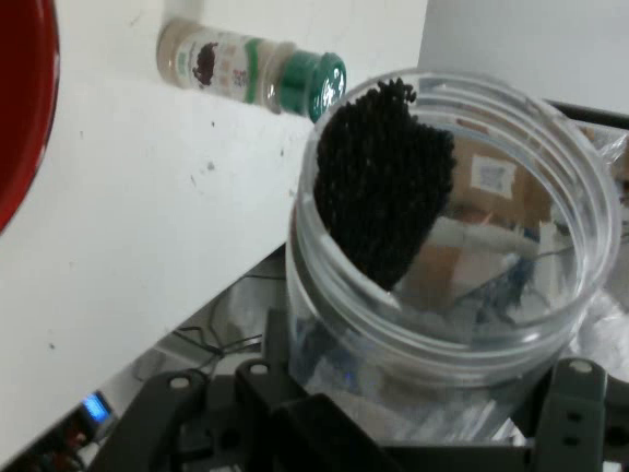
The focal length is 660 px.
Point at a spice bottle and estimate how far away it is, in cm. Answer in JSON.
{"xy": [285, 79], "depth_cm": 34.0}
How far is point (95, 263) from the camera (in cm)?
37.8
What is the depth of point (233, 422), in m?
0.138
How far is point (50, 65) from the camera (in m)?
0.237
